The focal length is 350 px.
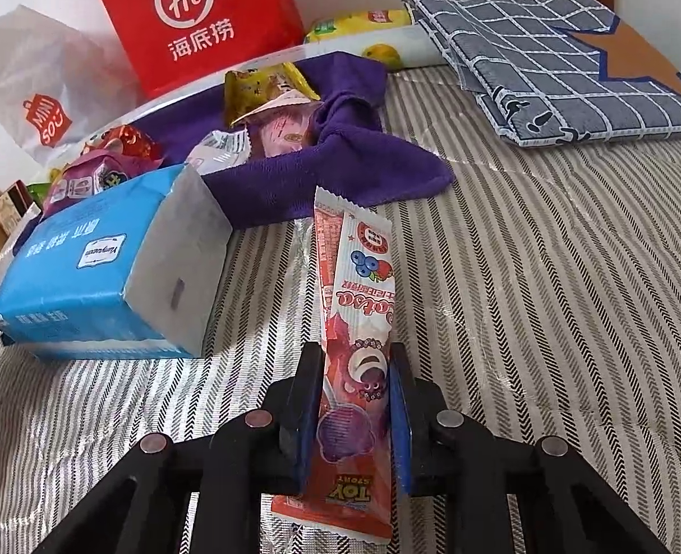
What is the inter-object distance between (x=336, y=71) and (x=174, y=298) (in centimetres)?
25.1

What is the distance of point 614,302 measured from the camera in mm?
113

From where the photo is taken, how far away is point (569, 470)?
53mm

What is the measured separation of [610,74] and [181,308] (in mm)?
363

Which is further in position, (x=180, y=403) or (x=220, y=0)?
(x=220, y=0)

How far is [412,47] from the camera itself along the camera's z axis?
29.1 centimetres

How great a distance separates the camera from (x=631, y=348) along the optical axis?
9.9cm

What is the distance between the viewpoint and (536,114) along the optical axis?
0.170 metres

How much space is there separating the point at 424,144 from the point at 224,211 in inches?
5.30

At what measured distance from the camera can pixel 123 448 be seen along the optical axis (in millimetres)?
122

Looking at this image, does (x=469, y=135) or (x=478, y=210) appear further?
(x=469, y=135)

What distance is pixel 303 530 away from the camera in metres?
0.093

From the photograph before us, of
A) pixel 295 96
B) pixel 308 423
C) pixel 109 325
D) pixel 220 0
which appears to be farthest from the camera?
pixel 220 0

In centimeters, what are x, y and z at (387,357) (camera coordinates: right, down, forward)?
(1.5, 2.6, 10.7)

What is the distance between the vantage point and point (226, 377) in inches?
5.42

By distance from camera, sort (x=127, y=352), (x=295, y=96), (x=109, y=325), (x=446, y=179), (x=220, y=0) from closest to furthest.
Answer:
(x=109, y=325) < (x=127, y=352) < (x=446, y=179) < (x=295, y=96) < (x=220, y=0)

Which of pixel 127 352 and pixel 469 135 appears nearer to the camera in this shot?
pixel 127 352

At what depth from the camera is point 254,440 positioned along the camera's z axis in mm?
70

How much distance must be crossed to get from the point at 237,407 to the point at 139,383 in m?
0.061

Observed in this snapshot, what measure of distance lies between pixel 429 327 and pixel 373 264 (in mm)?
34

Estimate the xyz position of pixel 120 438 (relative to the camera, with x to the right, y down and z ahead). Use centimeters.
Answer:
(-10.3, 7.6, 12.5)

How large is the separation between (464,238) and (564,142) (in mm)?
103

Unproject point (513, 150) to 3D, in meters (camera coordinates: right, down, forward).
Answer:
(0.110, -0.080, 0.190)
